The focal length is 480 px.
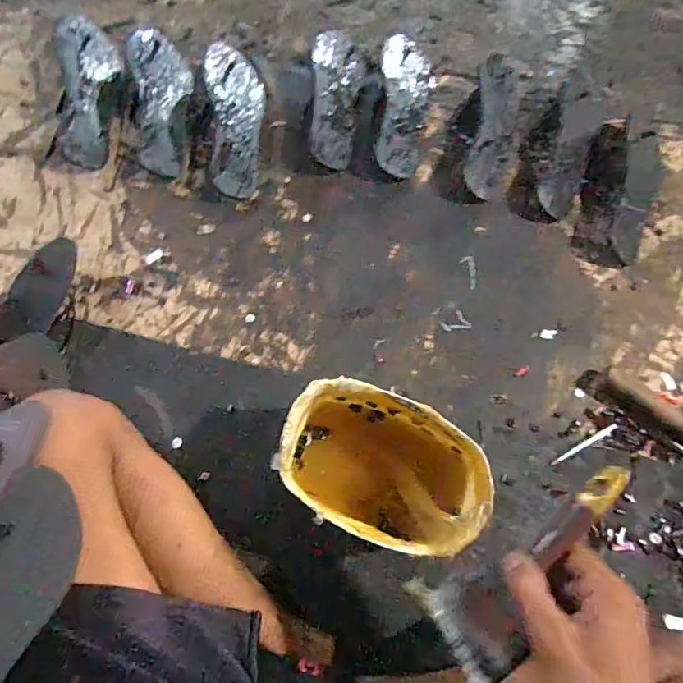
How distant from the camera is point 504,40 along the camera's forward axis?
0.785 meters

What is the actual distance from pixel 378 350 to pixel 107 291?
37.3 cm

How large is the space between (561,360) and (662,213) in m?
0.272

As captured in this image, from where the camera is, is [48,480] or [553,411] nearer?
[48,480]

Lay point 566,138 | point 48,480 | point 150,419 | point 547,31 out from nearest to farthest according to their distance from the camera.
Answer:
1. point 48,480
2. point 150,419
3. point 566,138
4. point 547,31

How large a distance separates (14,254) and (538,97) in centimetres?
81.1

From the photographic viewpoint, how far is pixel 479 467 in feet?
1.440

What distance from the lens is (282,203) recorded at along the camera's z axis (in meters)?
0.693

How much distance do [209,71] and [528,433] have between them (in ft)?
2.182

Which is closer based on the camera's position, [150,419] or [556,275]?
[150,419]

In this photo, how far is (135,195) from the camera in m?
0.692

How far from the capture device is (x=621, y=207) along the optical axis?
26.55 inches

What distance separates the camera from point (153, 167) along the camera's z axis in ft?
2.266

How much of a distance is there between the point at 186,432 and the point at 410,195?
0.444 meters

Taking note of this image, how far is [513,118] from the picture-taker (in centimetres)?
71.4

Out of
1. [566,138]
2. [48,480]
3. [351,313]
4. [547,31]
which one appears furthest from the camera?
[547,31]

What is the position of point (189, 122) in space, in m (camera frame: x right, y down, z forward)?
(-0.222, -0.318, 0.693)

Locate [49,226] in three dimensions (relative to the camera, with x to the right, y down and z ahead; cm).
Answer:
(-41.2, -16.1, 67.2)

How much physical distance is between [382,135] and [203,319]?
0.366 meters

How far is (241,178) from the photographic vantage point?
0.694m

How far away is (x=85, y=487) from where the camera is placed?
43.9cm

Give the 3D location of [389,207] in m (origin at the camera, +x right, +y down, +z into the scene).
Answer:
(0.069, -0.193, 0.683)

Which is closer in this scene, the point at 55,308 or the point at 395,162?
the point at 55,308
